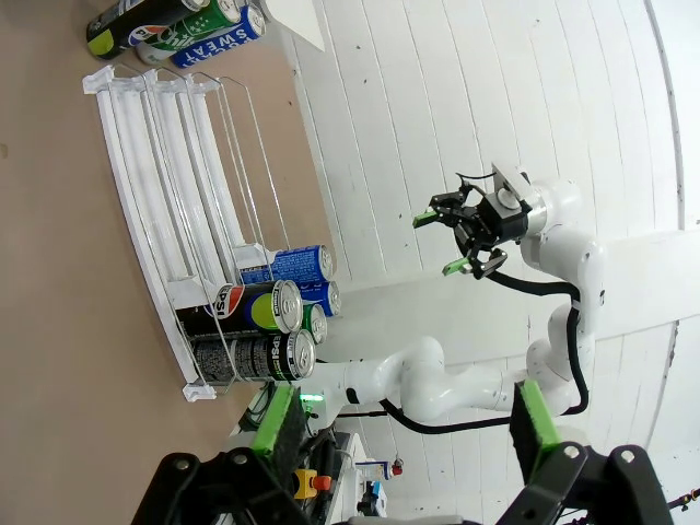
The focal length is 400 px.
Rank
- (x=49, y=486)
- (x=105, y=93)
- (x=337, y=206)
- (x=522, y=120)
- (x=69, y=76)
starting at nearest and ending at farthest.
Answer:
(x=49, y=486) < (x=69, y=76) < (x=105, y=93) < (x=522, y=120) < (x=337, y=206)

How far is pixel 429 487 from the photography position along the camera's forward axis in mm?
2322

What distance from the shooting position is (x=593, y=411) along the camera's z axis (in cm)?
196.4

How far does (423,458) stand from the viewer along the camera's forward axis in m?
2.248

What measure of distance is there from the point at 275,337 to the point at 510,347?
180.2 cm

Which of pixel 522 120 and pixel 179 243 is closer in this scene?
pixel 179 243

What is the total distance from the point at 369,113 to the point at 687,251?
1826 mm

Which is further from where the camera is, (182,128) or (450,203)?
(450,203)

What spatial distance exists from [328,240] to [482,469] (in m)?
2.005

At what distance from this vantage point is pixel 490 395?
836 millimetres

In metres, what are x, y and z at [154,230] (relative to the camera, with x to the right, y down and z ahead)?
(-0.217, -0.039, 0.407)

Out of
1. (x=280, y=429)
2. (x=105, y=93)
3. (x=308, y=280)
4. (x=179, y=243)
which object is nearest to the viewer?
(x=280, y=429)

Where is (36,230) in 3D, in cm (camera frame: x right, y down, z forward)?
(-26.2, -2.9, 25.9)

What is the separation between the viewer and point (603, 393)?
1913mm

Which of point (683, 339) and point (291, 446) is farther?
point (683, 339)

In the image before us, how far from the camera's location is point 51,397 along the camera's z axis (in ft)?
0.815

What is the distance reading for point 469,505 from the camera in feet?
7.592

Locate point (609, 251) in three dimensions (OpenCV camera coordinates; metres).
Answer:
(1.293, -0.069, 1.664)

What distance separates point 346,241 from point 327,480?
1312 millimetres

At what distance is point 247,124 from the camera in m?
0.670

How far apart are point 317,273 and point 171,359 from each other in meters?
0.217

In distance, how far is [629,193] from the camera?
5.212ft

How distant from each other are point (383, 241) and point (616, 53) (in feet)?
5.101
